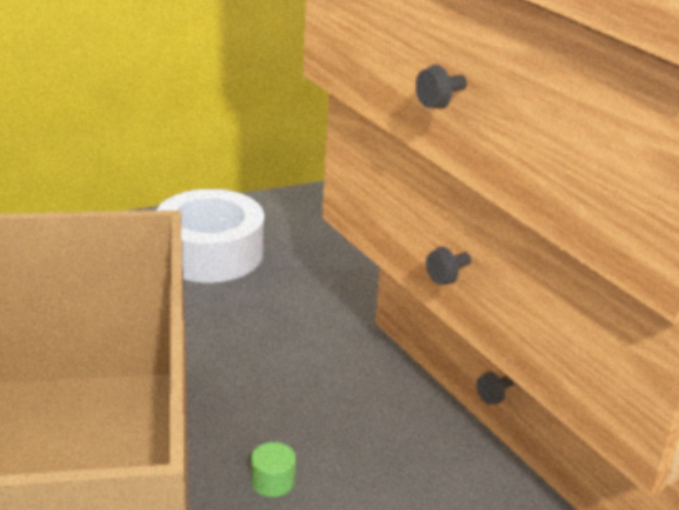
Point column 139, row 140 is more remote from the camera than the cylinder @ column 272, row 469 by 60.6 centimetres.
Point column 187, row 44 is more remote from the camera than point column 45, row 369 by 45.8 centimetres.
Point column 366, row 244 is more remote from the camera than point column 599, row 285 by 22.0 centimetres.
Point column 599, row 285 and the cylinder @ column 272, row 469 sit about 31.2 centimetres from each other.
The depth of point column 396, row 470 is 80.1 centimetres.
